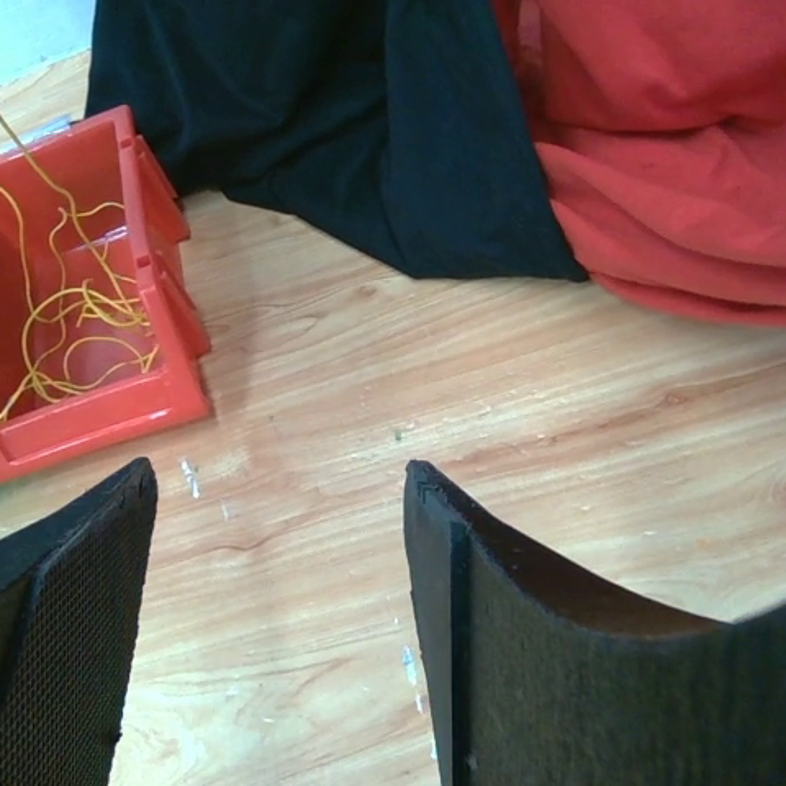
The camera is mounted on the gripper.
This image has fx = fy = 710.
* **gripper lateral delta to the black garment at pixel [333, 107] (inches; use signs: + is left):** -0.7
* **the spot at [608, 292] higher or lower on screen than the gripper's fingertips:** higher
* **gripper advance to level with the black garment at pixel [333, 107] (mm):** 318
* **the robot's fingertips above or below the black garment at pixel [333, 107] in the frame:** below
